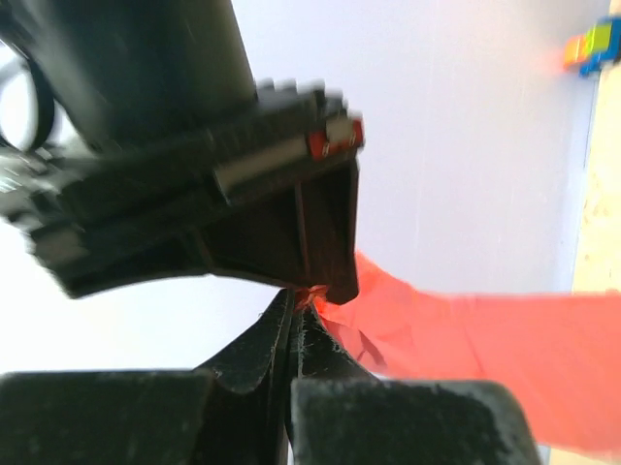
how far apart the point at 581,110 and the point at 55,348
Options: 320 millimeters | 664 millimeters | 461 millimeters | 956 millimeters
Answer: 956 millimeters
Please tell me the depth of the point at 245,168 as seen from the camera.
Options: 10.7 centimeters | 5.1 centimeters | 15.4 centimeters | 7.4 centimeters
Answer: 10.7 centimeters
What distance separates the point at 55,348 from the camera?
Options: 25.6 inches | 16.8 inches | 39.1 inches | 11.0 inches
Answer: 25.6 inches
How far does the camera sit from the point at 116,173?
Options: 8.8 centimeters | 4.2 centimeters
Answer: 8.8 centimeters
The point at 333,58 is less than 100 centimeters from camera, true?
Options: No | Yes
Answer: Yes
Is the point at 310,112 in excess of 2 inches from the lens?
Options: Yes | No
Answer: Yes
